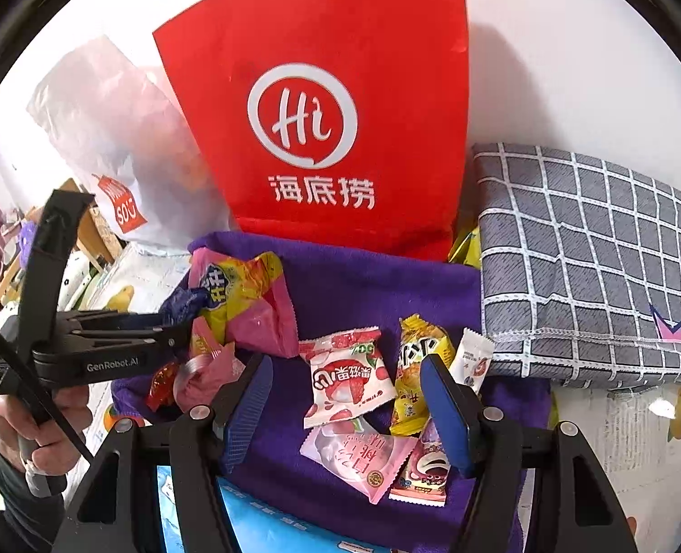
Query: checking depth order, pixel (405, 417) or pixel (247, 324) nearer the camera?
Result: pixel (405, 417)
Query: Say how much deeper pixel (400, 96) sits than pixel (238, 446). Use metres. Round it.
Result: 0.07m
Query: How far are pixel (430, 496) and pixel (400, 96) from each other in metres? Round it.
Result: 0.25m
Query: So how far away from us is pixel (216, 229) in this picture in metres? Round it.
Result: 0.31m
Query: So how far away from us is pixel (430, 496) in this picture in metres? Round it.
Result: 0.13m
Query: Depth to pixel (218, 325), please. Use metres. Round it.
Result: 0.20m
